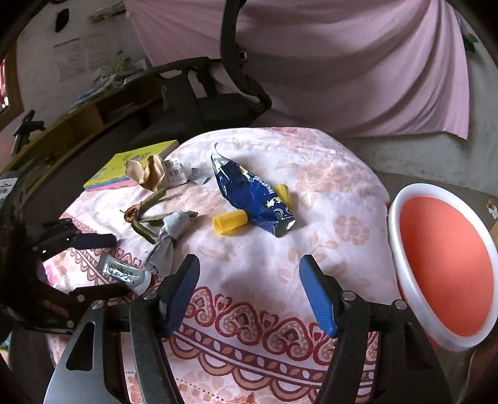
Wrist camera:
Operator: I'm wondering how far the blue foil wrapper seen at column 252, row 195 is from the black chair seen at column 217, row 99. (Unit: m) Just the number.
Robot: 0.740
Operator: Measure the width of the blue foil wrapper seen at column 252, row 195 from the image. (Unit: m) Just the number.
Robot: 0.044
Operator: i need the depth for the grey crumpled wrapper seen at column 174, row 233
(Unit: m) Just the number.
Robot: 0.160
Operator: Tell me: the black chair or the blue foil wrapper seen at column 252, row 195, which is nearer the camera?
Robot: blue foil wrapper
